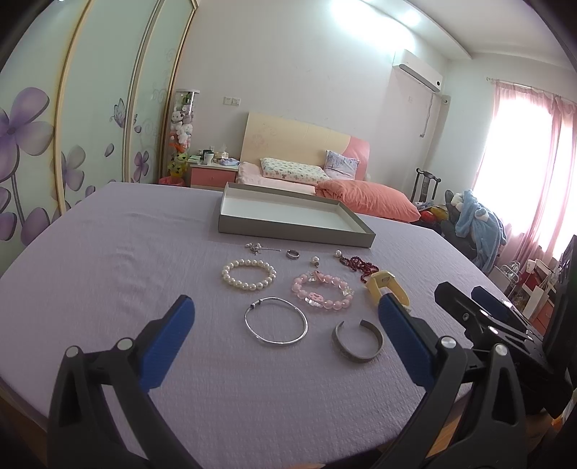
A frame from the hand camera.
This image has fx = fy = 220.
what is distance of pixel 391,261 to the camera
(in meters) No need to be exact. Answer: Pixel 391,261 sits about 0.45 m away.
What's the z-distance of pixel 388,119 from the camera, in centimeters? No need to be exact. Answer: 237 cm or so.
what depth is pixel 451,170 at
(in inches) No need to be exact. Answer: About 90 in from the camera.
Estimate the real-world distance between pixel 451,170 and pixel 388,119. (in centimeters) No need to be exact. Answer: Around 111 cm.
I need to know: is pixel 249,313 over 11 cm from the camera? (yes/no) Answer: yes
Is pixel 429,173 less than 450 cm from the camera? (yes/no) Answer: yes
